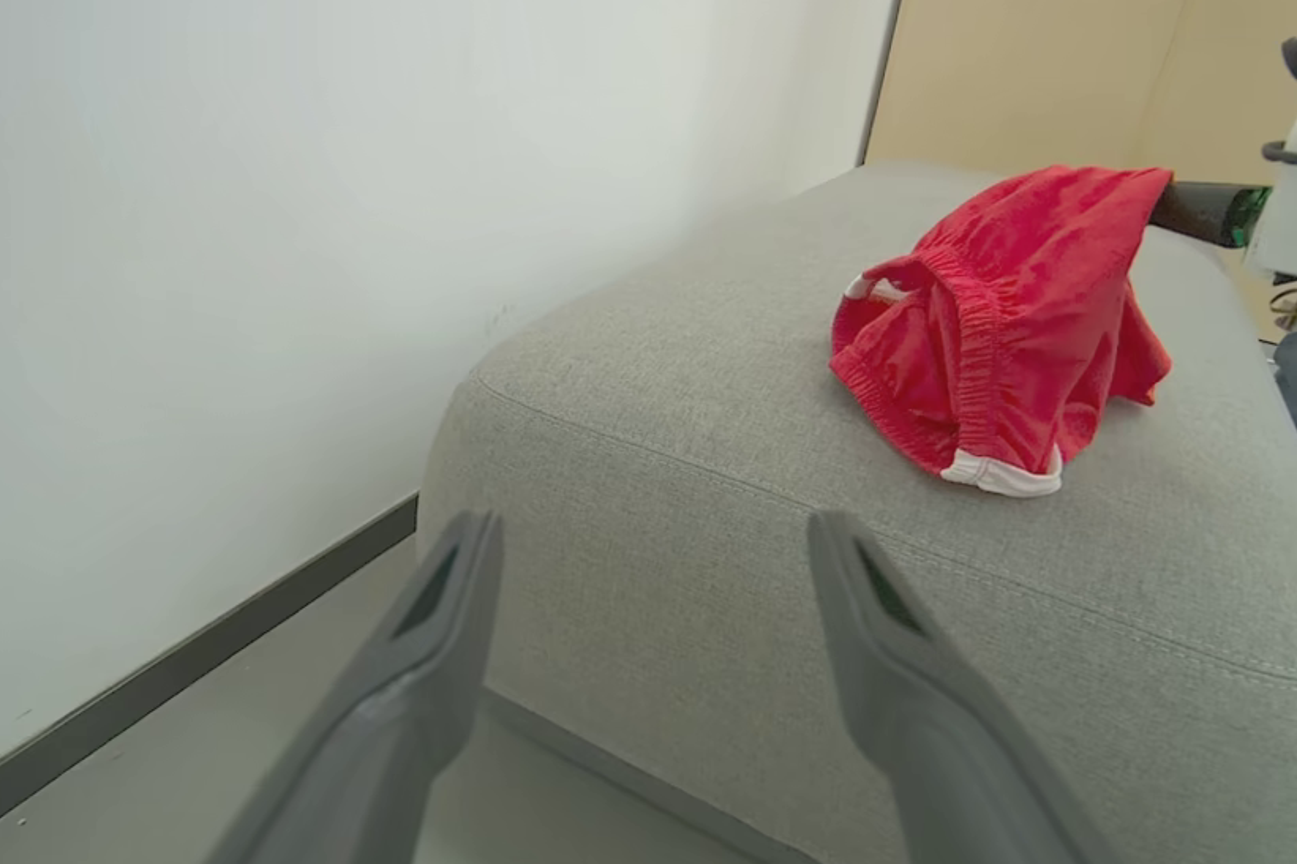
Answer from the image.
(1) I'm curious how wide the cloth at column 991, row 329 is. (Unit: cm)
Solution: 18.0 cm.
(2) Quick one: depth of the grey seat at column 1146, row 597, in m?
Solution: 0.362 m.
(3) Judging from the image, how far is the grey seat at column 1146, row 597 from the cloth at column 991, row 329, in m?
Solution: 0.150 m.
